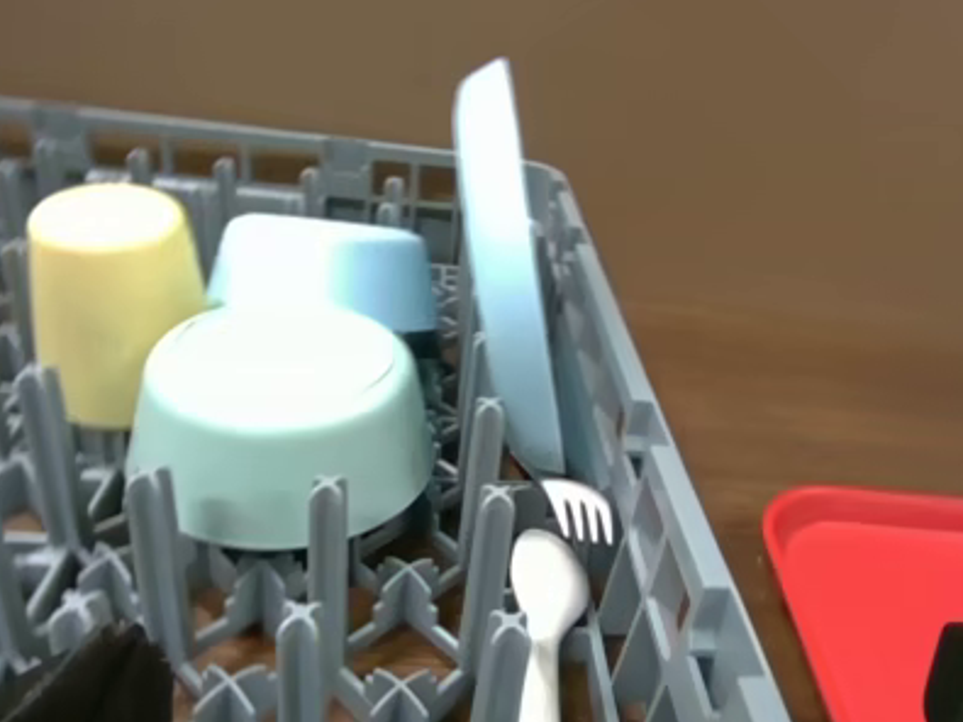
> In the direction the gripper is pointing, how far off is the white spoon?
Approx. 16.8 cm.
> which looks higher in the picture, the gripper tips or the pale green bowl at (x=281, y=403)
In the picture, the pale green bowl at (x=281, y=403) appears higher than the gripper tips.
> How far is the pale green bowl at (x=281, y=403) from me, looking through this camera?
About 26.9 cm.
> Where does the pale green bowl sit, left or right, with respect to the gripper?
Looks like left.
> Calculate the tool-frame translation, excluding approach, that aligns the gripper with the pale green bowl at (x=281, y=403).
The gripper should go 9.1 cm left and 5.2 cm down.
